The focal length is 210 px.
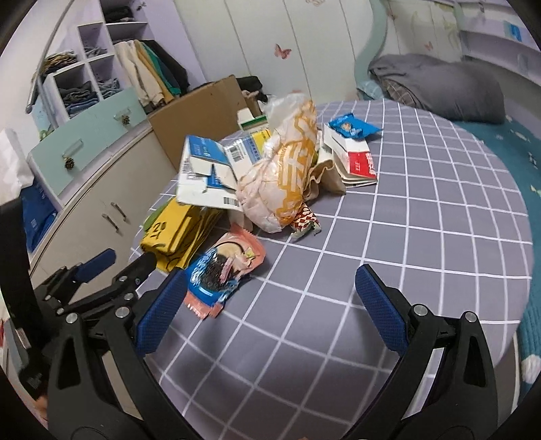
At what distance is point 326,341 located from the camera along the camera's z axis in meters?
0.108

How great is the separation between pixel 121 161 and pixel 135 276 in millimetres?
890

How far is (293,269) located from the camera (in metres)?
0.157

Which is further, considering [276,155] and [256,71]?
[256,71]

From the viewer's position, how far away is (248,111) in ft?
0.847

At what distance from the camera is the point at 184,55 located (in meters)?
1.140

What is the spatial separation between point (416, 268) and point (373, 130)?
21.5 centimetres

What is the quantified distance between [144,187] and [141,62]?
0.790 meters

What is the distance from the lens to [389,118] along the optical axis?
0.305 meters

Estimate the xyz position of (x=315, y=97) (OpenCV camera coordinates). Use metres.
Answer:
(0.334, -0.847, 1.406)

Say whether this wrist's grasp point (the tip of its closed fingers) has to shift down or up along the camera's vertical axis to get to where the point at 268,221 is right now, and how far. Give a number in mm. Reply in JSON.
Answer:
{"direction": "up", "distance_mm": 26}

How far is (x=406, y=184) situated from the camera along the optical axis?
0.181 m

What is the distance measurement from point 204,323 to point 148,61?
4.605ft

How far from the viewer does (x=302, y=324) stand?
122 millimetres

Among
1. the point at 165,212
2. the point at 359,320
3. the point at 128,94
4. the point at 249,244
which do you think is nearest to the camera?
the point at 359,320

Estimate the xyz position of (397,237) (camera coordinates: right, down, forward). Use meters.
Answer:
(0.100, 0.023, 0.145)

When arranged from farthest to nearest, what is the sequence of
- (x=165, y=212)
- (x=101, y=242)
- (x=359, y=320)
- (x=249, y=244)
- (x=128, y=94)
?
(x=128, y=94) > (x=101, y=242) > (x=165, y=212) > (x=249, y=244) > (x=359, y=320)

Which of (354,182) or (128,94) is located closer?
(354,182)

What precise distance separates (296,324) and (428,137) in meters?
0.300

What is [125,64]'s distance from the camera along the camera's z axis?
761 millimetres

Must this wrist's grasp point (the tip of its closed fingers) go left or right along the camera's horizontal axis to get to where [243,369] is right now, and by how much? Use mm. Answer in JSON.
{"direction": "left", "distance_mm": 20}

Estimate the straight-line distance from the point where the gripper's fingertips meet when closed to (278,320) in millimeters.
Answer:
40

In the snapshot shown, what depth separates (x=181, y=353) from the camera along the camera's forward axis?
12.2 centimetres

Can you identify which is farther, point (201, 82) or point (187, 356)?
point (201, 82)

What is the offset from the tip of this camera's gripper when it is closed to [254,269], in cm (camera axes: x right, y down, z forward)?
(-1.5, 1.4, 3.9)

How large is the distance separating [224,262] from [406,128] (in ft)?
1.055

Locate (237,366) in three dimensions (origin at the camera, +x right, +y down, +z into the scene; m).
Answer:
(-0.023, 0.105, 0.109)
